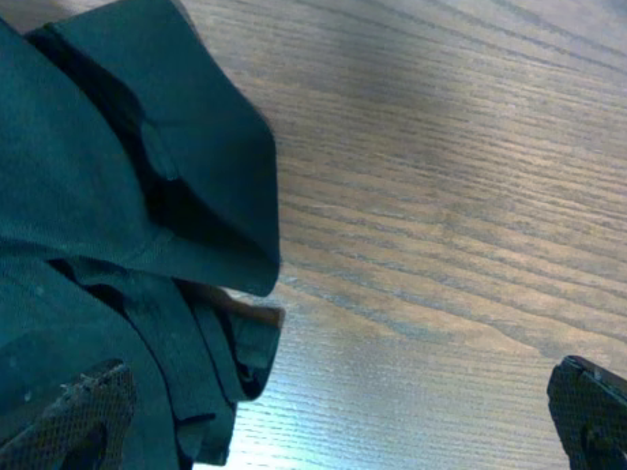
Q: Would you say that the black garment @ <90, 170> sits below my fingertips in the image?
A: No
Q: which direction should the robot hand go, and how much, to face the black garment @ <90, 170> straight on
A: Left: 12 cm and up: 1 cm
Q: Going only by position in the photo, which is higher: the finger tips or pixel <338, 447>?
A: The finger tips
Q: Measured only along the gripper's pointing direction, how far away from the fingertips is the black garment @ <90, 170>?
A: 12 cm
